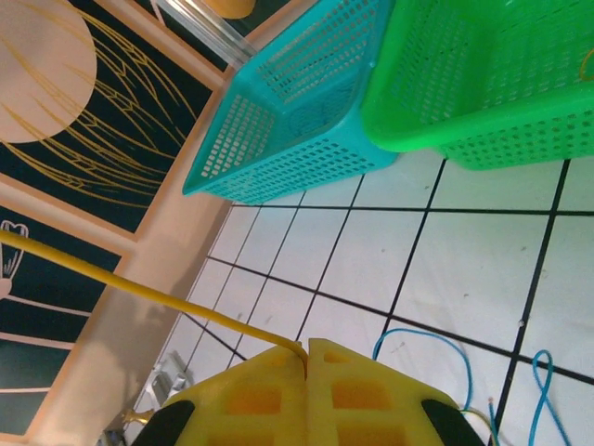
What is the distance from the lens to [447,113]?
332 millimetres

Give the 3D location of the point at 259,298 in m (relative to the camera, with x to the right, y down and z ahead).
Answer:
(-0.047, 0.090, 0.461)

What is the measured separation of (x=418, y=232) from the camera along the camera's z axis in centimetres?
32.4

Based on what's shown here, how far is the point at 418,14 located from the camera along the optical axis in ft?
1.087

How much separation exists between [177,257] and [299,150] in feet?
1.355

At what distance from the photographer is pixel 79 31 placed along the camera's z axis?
22.71 inches

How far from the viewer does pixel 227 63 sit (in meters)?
0.720

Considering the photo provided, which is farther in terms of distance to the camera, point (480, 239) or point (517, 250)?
point (480, 239)

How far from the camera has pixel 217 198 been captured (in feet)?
2.381

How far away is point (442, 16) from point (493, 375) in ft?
1.026

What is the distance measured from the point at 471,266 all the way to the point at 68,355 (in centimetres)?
62.5

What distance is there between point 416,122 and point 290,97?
0.362 metres

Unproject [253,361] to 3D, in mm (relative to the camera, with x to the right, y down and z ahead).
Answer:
(-9, 29, 79)

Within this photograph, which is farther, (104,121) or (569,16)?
(104,121)

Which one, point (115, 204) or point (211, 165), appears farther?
point (115, 204)

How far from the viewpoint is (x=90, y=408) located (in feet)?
2.025

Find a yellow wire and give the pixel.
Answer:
(139,288)

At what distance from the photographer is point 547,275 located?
0.763 ft
